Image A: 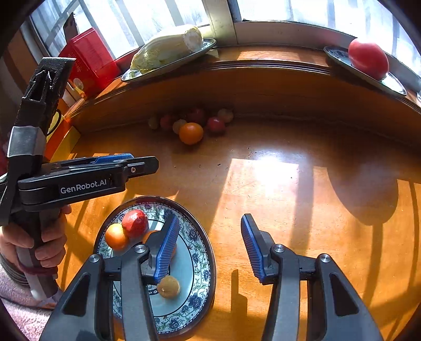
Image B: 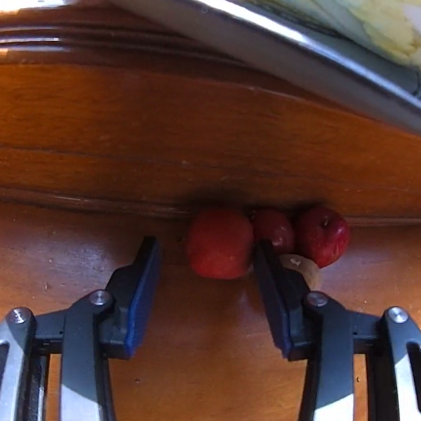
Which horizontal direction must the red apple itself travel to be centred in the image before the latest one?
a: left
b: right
b
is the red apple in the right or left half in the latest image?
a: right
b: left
a
